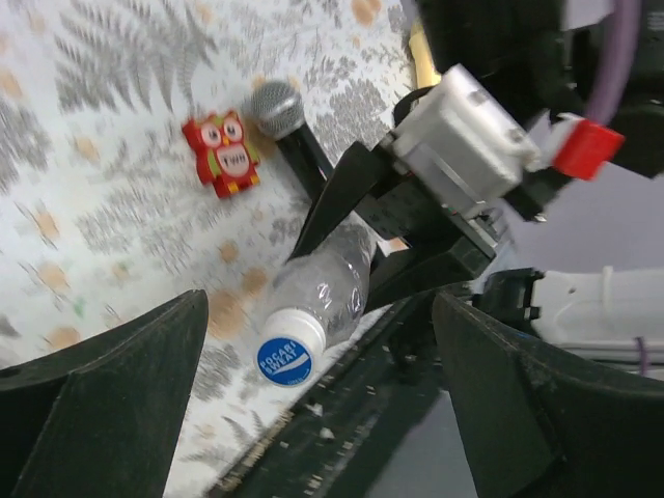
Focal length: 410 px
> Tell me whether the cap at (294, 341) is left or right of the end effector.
left
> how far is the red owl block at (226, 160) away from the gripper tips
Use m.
0.234
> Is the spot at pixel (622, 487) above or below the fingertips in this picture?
below
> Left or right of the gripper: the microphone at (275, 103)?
left
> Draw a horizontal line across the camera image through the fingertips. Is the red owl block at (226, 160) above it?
yes
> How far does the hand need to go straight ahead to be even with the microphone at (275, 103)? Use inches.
9.9
